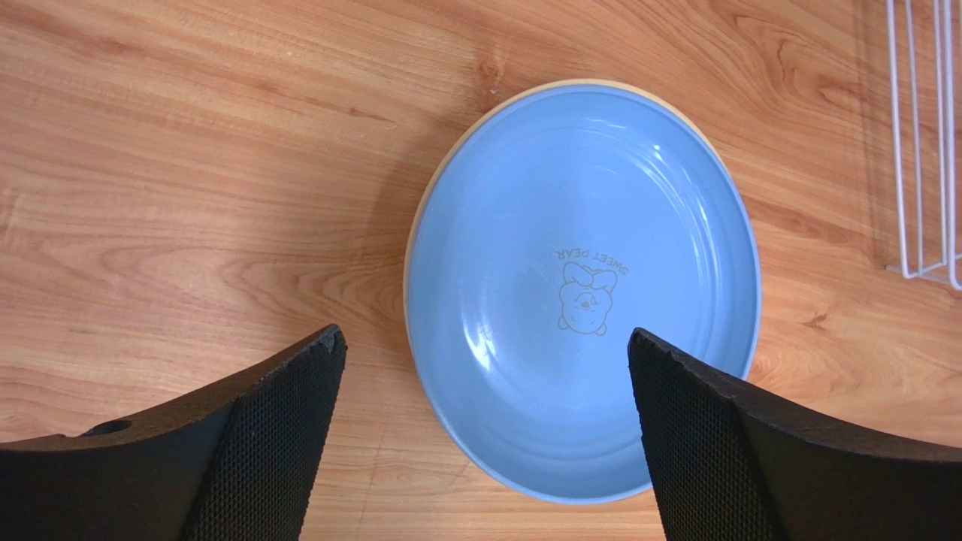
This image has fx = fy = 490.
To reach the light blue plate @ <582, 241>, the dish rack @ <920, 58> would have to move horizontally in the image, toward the left.
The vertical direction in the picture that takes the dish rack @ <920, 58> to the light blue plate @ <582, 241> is down.
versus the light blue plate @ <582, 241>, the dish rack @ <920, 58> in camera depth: farther
